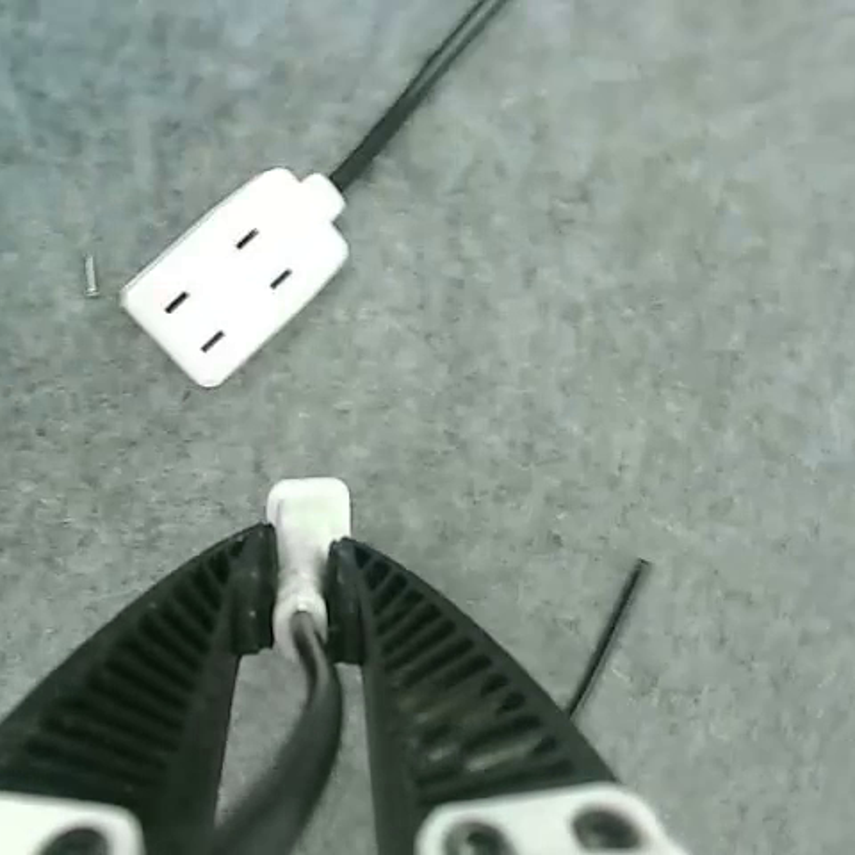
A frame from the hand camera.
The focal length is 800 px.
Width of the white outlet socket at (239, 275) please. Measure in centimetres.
About 3.0 centimetres.

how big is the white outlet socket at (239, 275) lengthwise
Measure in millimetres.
About 59 millimetres.

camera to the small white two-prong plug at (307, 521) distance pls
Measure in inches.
About 5.8 inches.

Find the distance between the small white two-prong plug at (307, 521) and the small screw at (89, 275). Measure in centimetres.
About 9.0 centimetres.

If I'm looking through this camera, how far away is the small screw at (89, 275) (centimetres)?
About 19.4 centimetres.

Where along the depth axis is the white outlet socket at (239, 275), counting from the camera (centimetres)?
About 18.6 centimetres.

